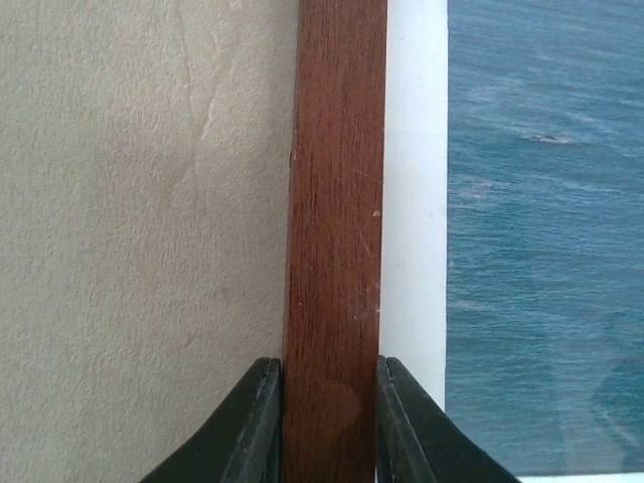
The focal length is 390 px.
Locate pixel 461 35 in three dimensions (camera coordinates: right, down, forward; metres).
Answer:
(0.043, -0.065, 0.122)

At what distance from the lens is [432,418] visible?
0.063m

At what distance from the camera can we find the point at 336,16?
0.322 feet

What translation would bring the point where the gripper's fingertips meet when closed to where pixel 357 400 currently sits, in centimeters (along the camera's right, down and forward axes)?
(0.6, 0.2, -0.7)

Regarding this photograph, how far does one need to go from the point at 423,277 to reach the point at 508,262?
0.094 feet

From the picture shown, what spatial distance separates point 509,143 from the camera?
4.78 inches

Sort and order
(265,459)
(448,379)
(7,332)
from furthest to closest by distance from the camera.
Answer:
(448,379), (7,332), (265,459)

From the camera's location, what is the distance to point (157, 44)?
0.103 meters

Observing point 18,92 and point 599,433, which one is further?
point 599,433

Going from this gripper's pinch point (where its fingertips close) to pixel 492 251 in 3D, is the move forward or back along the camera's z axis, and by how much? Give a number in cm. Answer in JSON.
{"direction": "forward", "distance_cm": 2.3}

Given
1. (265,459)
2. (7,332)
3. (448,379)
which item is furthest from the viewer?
(448,379)

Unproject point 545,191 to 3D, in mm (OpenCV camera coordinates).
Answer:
(70, -16, 122)

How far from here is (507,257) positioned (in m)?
0.119

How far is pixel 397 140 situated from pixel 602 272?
7.8cm

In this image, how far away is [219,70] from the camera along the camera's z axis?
105mm

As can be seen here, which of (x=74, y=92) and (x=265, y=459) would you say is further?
(x=74, y=92)

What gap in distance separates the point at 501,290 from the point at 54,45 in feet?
0.457

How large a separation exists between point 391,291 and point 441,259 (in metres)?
0.018

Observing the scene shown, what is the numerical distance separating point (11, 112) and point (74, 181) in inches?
0.90

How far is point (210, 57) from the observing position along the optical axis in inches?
4.12

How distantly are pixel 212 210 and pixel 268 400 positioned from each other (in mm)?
51

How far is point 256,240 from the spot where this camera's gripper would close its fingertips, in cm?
4.0

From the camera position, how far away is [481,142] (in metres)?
0.120

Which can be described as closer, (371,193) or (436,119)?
(371,193)

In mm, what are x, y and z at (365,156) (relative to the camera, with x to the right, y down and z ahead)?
(10, -21, 95)

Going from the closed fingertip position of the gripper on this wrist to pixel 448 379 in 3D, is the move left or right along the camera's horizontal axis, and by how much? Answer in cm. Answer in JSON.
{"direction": "right", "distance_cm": 3.5}

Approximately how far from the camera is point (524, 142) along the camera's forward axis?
0.122 meters
